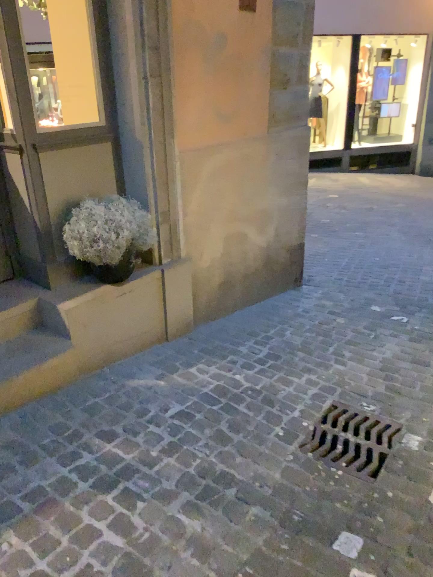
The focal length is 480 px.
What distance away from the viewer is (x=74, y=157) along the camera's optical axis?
8.22 ft

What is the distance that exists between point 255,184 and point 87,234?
146cm

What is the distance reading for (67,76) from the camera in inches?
111

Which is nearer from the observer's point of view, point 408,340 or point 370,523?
point 370,523

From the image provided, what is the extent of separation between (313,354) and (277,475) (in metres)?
1.17

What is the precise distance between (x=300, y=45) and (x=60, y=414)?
2966mm

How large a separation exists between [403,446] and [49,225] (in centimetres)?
207

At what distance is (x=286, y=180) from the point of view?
3.74m

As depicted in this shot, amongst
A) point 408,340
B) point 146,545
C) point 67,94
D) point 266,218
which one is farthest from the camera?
point 266,218

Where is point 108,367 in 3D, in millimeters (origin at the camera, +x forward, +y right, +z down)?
(2666, -599, 476)

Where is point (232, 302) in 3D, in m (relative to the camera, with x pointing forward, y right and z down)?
(3.56, 0.12, 0.15)

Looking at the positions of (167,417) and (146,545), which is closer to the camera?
(146,545)

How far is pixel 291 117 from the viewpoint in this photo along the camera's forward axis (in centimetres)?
357

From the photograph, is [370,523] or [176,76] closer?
[370,523]

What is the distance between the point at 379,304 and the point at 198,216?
6.03 ft

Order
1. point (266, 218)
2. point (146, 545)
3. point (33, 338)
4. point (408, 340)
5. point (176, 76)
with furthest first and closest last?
1. point (266, 218)
2. point (408, 340)
3. point (176, 76)
4. point (33, 338)
5. point (146, 545)

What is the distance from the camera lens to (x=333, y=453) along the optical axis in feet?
7.21

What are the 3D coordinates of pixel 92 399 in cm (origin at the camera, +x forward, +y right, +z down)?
(237, -61, 58)

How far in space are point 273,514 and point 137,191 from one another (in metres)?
1.84

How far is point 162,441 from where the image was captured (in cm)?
212

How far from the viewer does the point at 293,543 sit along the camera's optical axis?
5.50ft

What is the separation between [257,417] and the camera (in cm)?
237

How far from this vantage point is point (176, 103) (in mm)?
2660
